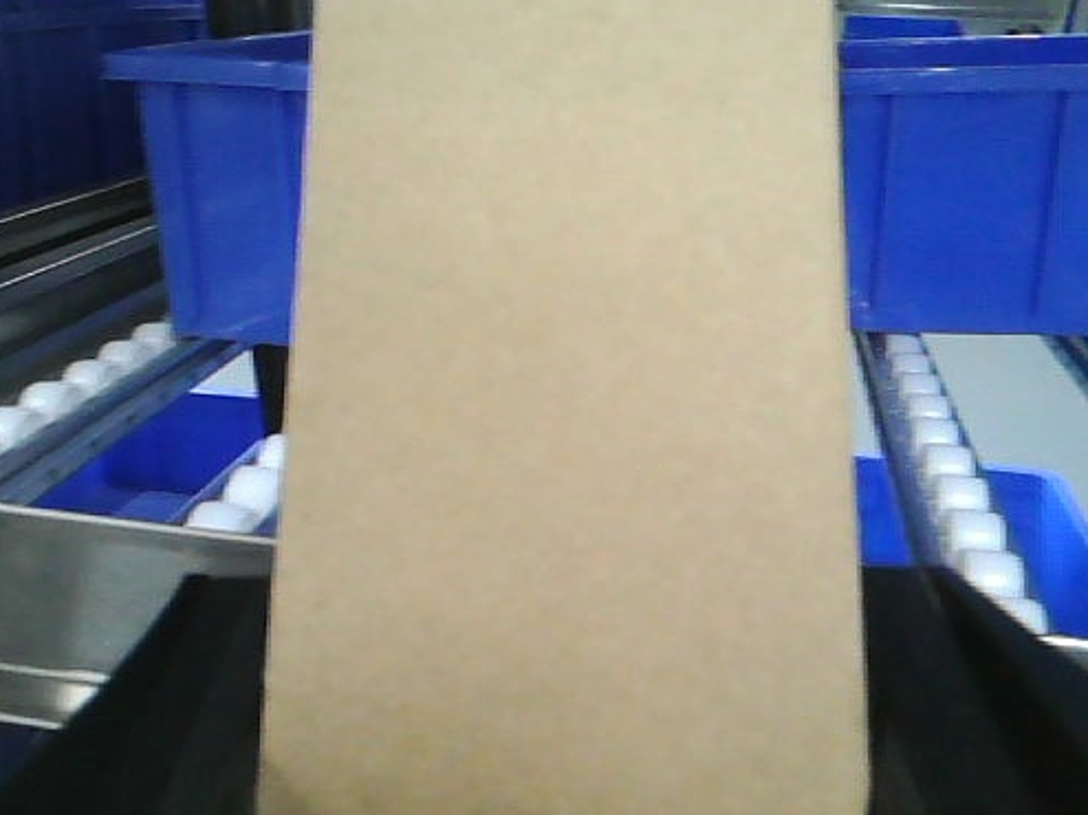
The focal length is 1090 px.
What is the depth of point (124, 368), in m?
0.672
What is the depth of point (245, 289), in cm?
68.9
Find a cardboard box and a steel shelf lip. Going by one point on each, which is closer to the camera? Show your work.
Cardboard box: pixel (564, 406), depth ≈ 9.1 cm
Steel shelf lip: pixel (27, 591), depth ≈ 44.1 cm
Compare the depths: 9.1 < 44.1
Closer to the camera: cardboard box
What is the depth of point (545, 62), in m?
0.097
